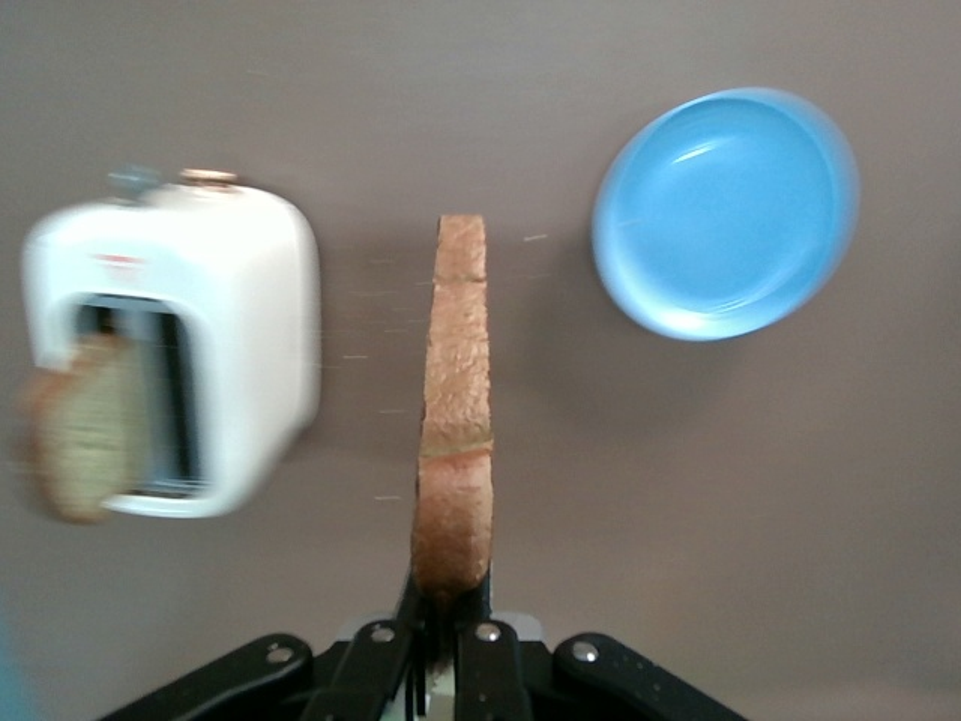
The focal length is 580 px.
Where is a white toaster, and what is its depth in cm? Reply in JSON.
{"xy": [198, 269], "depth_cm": 35.0}
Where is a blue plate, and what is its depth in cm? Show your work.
Location: (726, 211)
Opposite edges: (600, 277), (850, 152)
Apparent size = sqrt((850 - 600)^2 + (277 - 152)^2) = 280 px
True size ≈ 22.8 cm
Distance = focal length * true size / apparent size = 580 * 22.8 / 280 = 47.2 cm
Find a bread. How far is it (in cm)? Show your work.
Location: (455, 491)
Opposite edges: (423, 409), (489, 413)
Apparent size = sqrt((489 - 423)^2 + (413 - 409)^2) = 66 px
True size ≈ 1.5 cm
Distance = focal length * true size / apparent size = 580 * 1.5 / 66 = 13.2 cm
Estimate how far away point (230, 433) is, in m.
0.397
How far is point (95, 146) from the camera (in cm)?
47.7
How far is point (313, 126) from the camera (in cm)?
47.0
